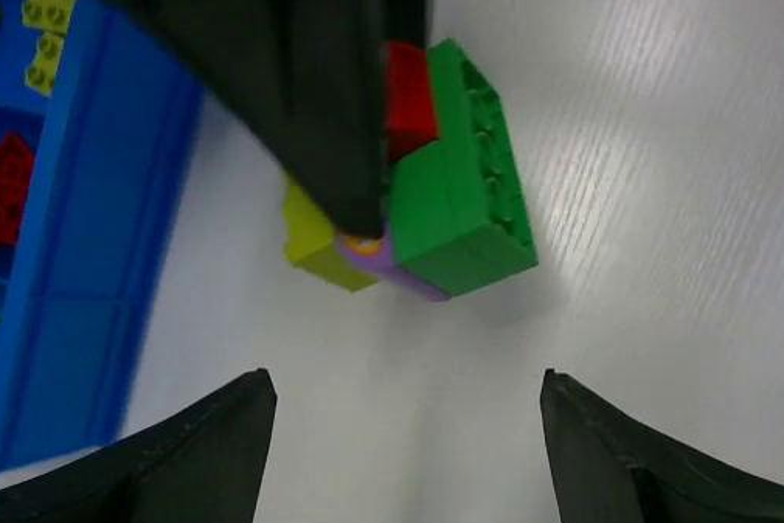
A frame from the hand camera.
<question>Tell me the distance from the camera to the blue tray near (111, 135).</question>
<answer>279 mm</answer>
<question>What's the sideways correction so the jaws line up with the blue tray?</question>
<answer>left: 141 mm</answer>
